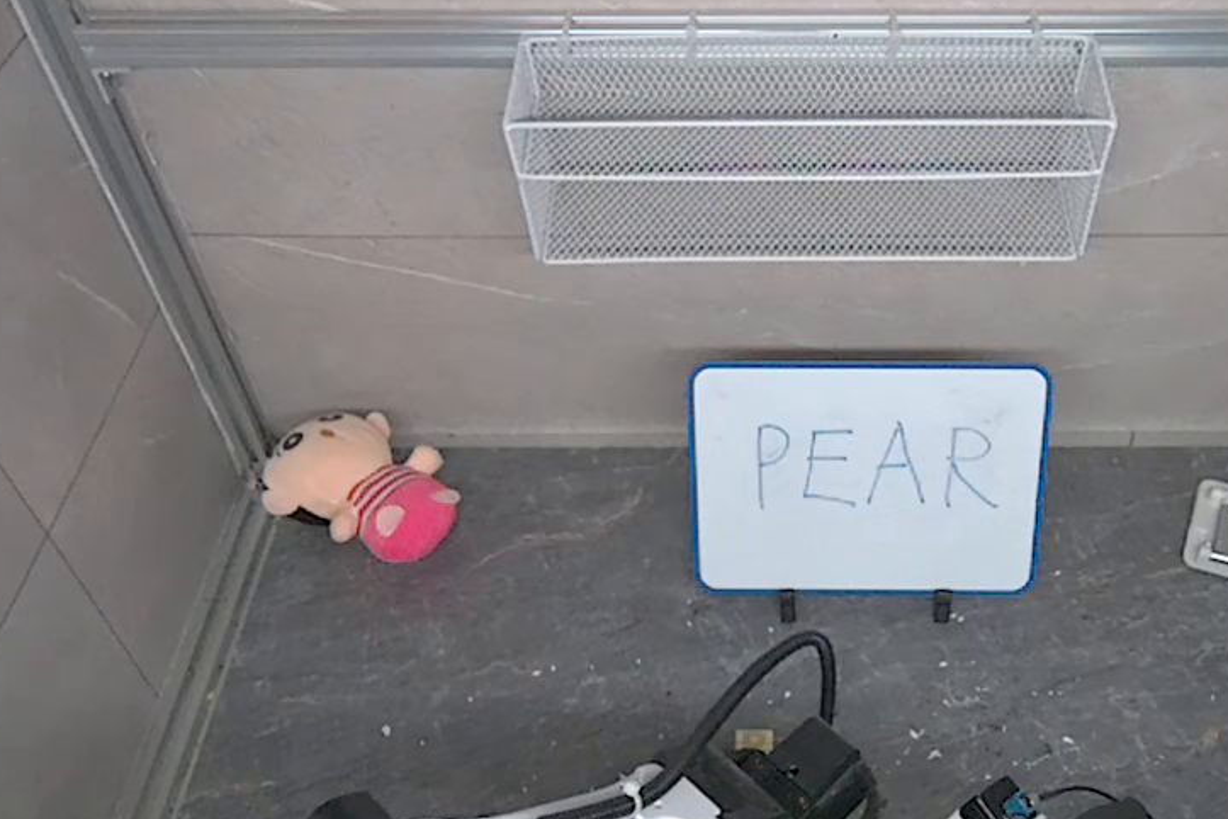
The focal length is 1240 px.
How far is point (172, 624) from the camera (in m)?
1.141
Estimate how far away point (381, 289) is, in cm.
112.8
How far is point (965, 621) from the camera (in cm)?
109.3
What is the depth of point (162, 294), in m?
1.091
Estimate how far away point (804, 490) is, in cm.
105.4
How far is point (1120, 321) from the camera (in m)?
1.159
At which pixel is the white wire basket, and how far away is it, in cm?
(991, 155), 90.4 cm
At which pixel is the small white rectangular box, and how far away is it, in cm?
(1223, 532), 114.4 cm
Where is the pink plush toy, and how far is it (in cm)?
(347, 471), 112.1 cm
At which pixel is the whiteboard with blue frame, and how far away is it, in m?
(887, 476), 1.048 m
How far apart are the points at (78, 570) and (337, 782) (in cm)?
25.9
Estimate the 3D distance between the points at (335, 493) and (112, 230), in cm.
27.8
